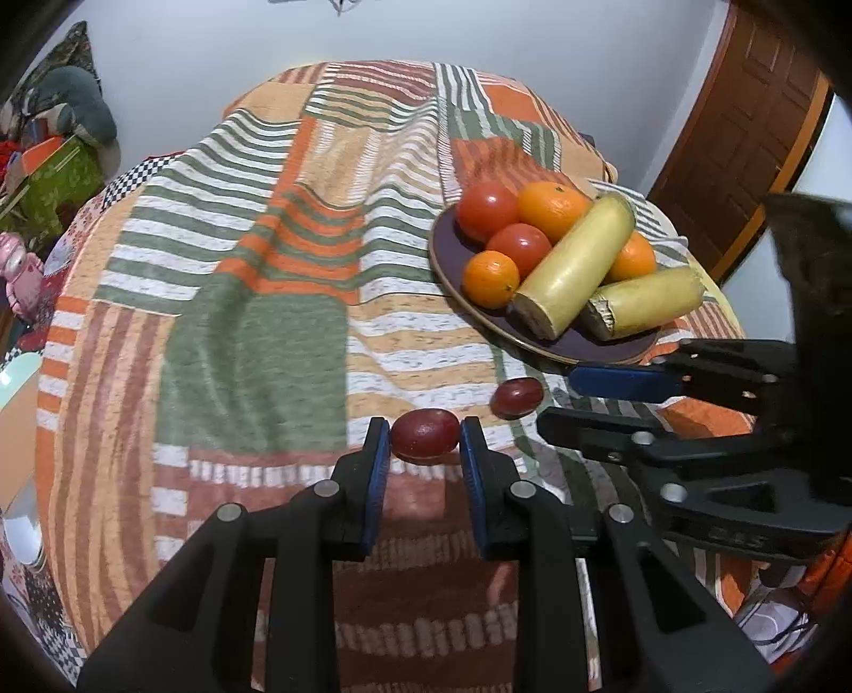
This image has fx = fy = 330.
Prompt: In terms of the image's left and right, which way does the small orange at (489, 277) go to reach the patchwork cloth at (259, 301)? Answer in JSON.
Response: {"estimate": "left"}

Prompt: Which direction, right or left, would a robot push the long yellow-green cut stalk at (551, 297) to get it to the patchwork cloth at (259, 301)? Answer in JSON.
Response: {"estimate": "left"}

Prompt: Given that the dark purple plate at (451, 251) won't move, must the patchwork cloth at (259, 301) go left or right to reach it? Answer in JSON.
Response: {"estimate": "right"}

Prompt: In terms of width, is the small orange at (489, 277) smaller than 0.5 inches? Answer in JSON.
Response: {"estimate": false}

